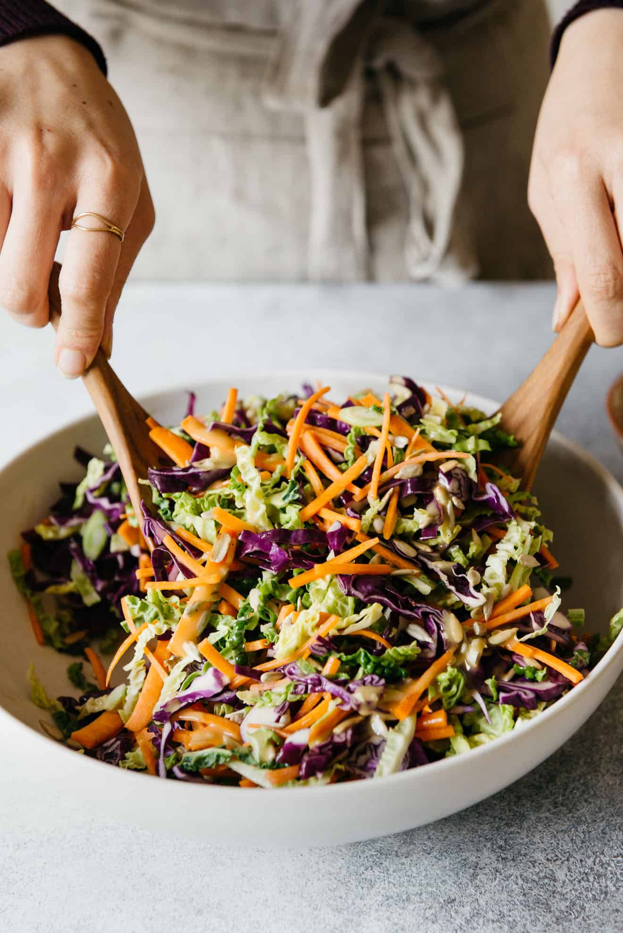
Looking through the camera, the wooden salad server at [116, 416] is about 55 cm away.
The wooden salad server at [116, 416] and the spot at [316, 664] sit about 17 cm from each other.
The spot at [54, 528] sits 59 cm from the camera.
The straight-line distance between the spot at [339, 516] and the spot at [54, 528] is 18 cm.
Along the camera's viewing axis, the spot at [339, 516] is 49 cm out.
